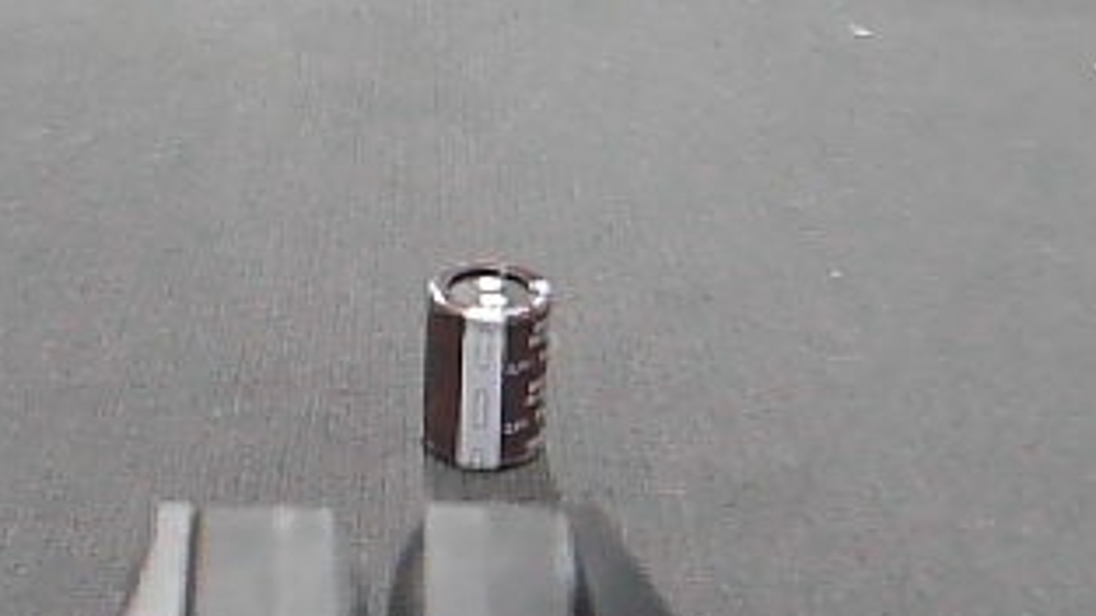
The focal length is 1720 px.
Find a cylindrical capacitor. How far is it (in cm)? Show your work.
Location: (484, 309)
Edge pixels: (483, 468), (491, 265)
Apparent span = √((491 − 483)² + (468 − 265)²) = 203 px
Physical span ≈ 4.8 cm
Depth = focal length × physical span / apparent span = 1720 × 4.8 / 203 = 40.7 cm
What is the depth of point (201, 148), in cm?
58.2
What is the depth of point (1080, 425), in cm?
44.2
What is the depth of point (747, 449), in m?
0.42
